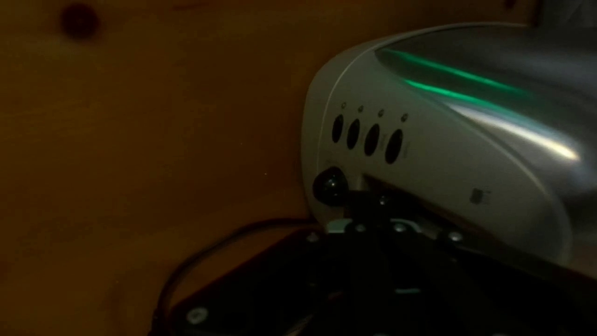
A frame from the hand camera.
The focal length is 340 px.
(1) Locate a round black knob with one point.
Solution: (331, 185)
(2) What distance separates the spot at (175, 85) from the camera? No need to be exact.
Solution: roughly 22 centimeters
